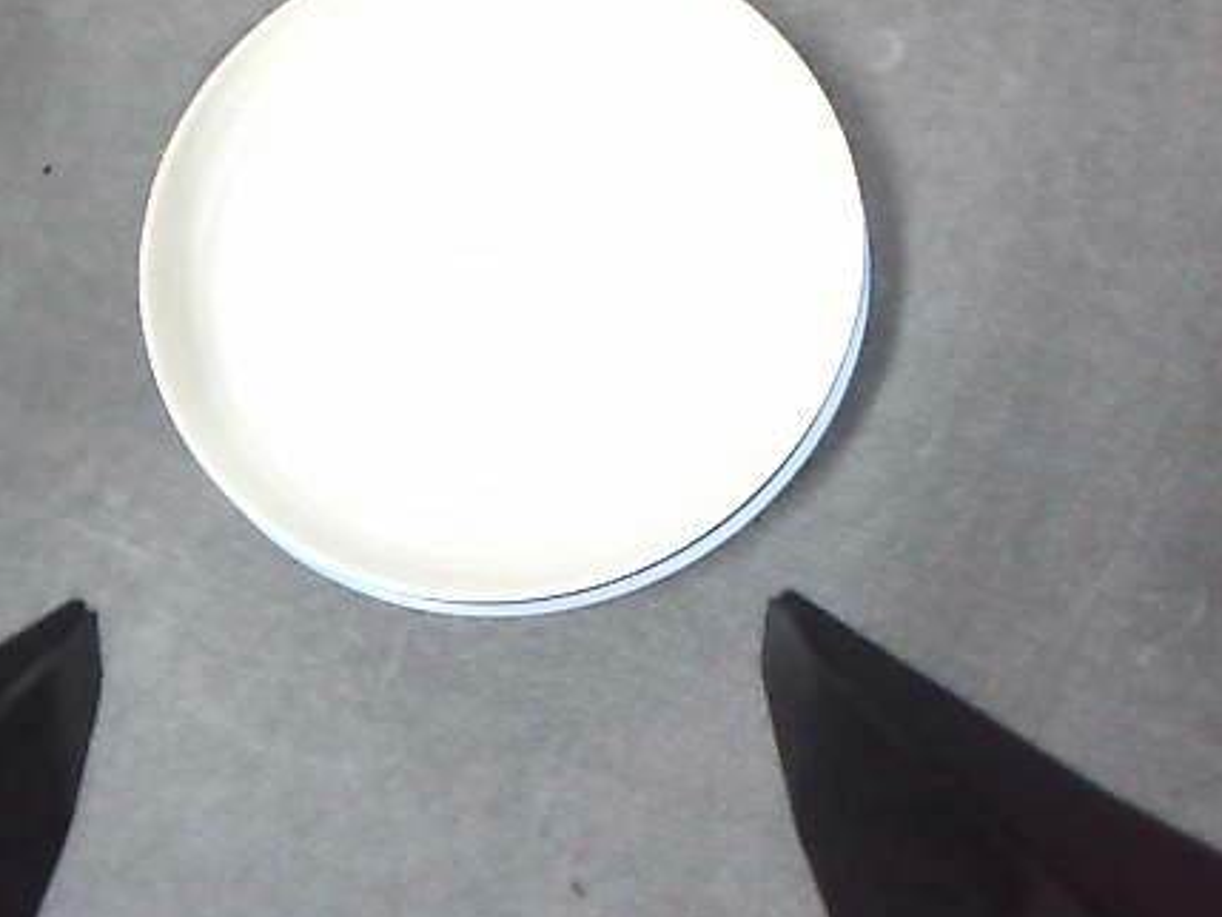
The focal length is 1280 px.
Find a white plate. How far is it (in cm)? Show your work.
Pixel: (508, 252)
Edges: (140, 323), (865, 219)
Span in the image = sqrt((865 - 140)^2 + (323 - 219)^2) = 732 px
Physical span: about 20.9 cm
Depth = focal length * physical span / span in the image = 1280 * 20.9 / 732 = 36.5 cm
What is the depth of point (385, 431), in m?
0.38
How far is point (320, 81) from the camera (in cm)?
42.1
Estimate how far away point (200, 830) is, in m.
0.35
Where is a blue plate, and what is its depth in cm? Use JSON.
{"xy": [830, 388], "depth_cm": 33.4}
